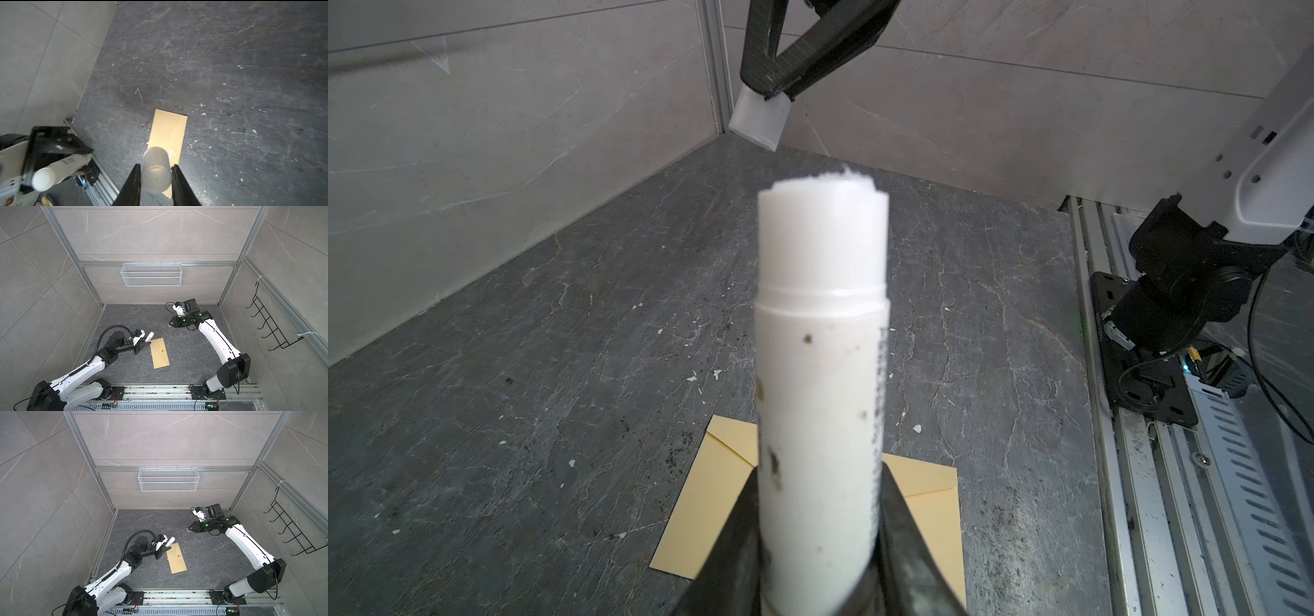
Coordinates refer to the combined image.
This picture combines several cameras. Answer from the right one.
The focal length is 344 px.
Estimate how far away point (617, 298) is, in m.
0.421
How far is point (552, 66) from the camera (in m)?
0.477
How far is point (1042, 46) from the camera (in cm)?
51.7
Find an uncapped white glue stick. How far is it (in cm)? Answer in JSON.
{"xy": [821, 374], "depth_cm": 5.6}
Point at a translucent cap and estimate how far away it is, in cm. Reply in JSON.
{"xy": [759, 119], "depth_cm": 16.9}
